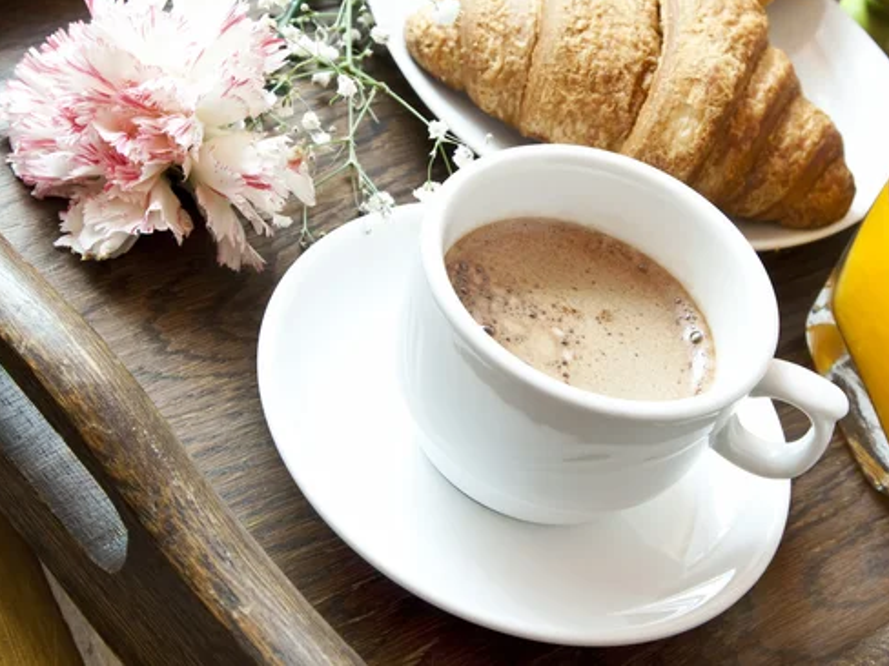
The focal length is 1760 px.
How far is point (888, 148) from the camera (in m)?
0.58
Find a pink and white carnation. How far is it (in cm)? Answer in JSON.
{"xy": [157, 115], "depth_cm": 46.3}
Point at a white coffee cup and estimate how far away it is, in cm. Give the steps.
Pixel: (558, 419)
Opposite edges: (408, 306), (846, 408)
Span in the image = √((846 - 408)² + (408 - 306)²) = 450 px
True span ≈ 10.6 cm
Depth = focal length · true span / span in the image = 1760 · 10.6 / 450 = 41.5 cm
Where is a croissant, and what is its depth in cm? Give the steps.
Pixel: (643, 79)
Opposite edges: (421, 10), (851, 177)
Span in the image = √((851 - 421)² + (177 - 10)²) = 461 px
True span ≈ 14.0 cm
Depth = focal length · true span / span in the image = 1760 · 14.0 / 461 = 53.4 cm
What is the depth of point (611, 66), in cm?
53.0
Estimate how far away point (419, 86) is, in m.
0.54
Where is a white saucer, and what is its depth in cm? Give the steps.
Pixel: (456, 530)
Opposite edges: (259, 341), (715, 614)
Span in the image = √((715 - 259)² + (614 - 341)²) = 531 px
True span ≈ 13.1 cm
Depth = focal length · true span / span in the image = 1760 · 13.1 / 531 = 43.4 cm
